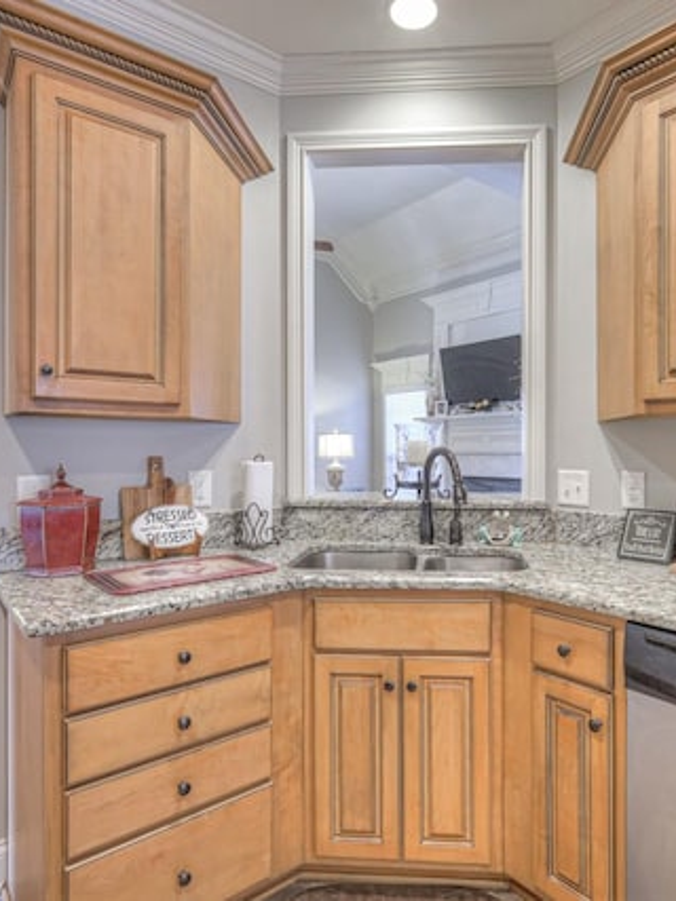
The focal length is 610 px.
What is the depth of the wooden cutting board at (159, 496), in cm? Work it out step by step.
Endpoints: (172, 477), (122, 558)
Physical size ≈ 31.0 cm
Apparent size = √((172 − 122)² + (558 − 477)²) = 95 px
Distance from the camera = focal length × physical size ÷ apparent size = 610 × 31.0 ÷ 95 = 199.1 cm
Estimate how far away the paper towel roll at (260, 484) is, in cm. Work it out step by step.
Endpoints: (262, 456), (260, 510)
Physical size ≈ 19.4 cm
Apparent size = √((262 − 260)² + (510 − 456)²) = 54 px
Distance from the camera = focal length × physical size ÷ apparent size = 610 × 19.4 ÷ 54 = 219.1 cm
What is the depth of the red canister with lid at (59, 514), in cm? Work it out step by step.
Endpoints: (61, 465), (61, 574)
Physical size ≈ 30.7 cm
Apparent size = 574 − 465 = 109 px
Distance from the camera = focal length × physical size ÷ apparent size = 610 × 30.7 ÷ 109 = 171.8 cm
